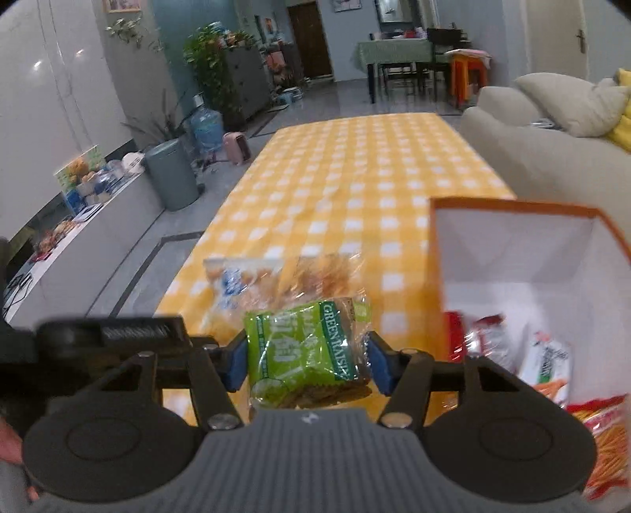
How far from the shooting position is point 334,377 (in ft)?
0.346

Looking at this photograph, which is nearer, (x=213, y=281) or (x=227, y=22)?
(x=213, y=281)

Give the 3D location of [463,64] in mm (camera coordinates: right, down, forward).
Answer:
(1335, -1772, 1902)

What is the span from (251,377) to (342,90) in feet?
14.659

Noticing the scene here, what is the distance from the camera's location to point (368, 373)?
10.8cm

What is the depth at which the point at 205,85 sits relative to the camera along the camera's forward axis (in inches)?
93.06

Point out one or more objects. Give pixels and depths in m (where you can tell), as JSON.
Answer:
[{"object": "orange box", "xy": [438, 253]}, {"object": "green raisin packet", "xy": [304, 351], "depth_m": 0.112}, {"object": "grey bin", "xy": [172, 174], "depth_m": 1.501}, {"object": "beige sofa", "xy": [544, 138], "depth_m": 0.618}, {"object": "low white counter", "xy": [79, 237], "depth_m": 1.053}]

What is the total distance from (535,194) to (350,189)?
1.593 ft

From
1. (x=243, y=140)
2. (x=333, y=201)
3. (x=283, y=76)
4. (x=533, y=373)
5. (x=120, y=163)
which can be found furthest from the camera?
(x=283, y=76)

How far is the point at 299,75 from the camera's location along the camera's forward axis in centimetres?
457.4

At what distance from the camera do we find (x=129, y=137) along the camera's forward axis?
1.595m

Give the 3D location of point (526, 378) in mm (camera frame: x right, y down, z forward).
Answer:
(179, 94, 185)

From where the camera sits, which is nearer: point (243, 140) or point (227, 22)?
point (243, 140)

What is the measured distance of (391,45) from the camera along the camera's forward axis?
2.322 meters

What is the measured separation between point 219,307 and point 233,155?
1.877 metres

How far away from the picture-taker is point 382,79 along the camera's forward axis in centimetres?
329.7

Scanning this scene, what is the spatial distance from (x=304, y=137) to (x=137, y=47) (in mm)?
1920

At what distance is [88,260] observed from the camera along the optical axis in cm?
110.7
